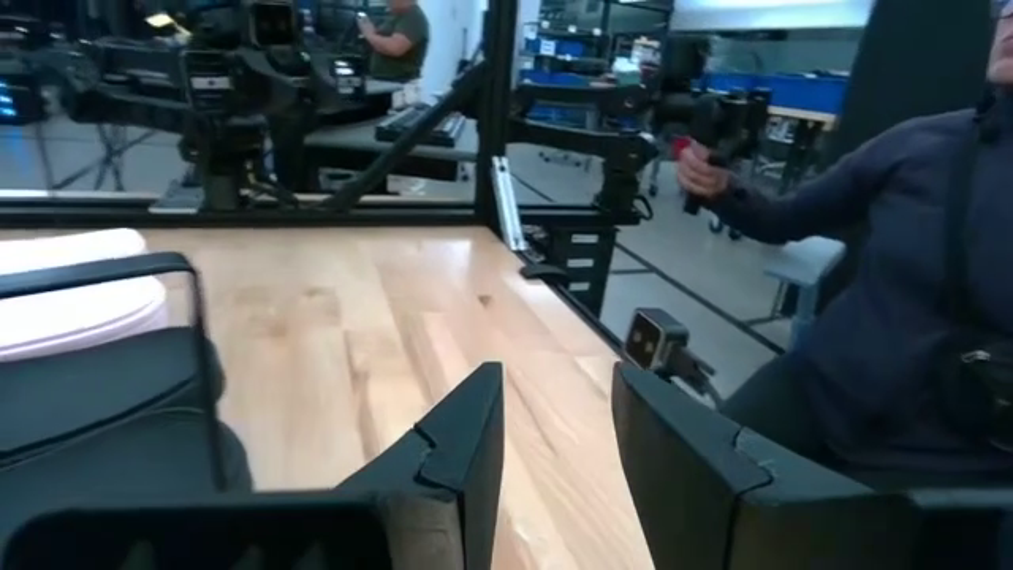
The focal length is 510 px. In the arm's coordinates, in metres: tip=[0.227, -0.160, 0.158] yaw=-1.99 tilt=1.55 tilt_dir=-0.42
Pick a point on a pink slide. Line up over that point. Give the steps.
Pink slide: pixel (60, 322)
Spot straight below the gripper: below the image
Error right in the image: about -0.261 m
Error up in the image: about 0.171 m
Image right, in the arm's axes = (cos(yaw), sin(yaw)) = (cos(-1.99), sin(-1.99)) = (-0.407, -0.913)
Image up, in the arm's axes = (-sin(yaw), cos(yaw)) = (0.913, -0.407)
Move = error right * image right + error up * image up = -0.261 * (-0.407, -0.913) + 0.171 * (0.913, -0.407) = (0.262, 0.169) m
Target = tip + move = (0.227, -0.160) + (0.262, 0.169) = (0.489, 0.009) m
Length of the move = sqrt(0.262^2 + 0.169^2) = 0.312 m
Lined up already (within 0.02 m)? 0.312 >= 0.02, so no
